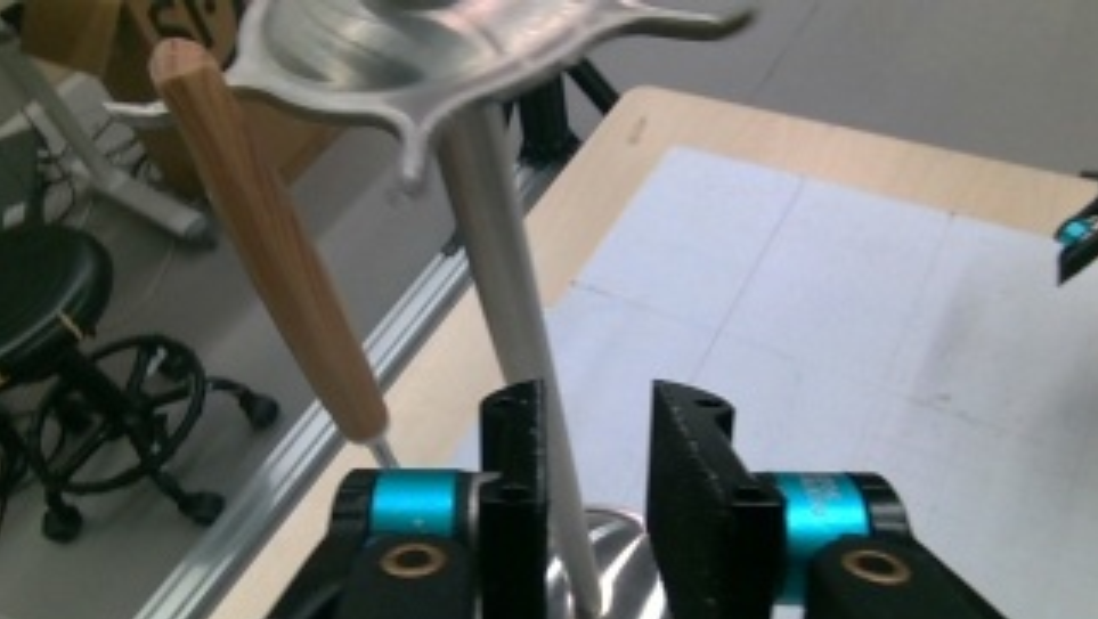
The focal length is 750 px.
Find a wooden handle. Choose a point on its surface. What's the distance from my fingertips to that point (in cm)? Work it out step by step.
Where the fingertips would meet: at (590, 458), depth ≈ 11.4 cm
Wooden handle: at (251, 206), depth ≈ 16.8 cm
Forward = object depth - fingertip depth = 16.8 - 11.4 = 5.4 cm
Right of the fingertips ≈ -7.2 cm
Down from the fingertips ≈ -5.3 cm
Total distance = √(forward² + right² + down²) = √(5.4² + (-7.2)² + (-5.3)²) = 10.4 cm
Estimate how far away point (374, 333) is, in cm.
143.5
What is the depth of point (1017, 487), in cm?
47.6
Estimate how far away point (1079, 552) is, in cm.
44.9
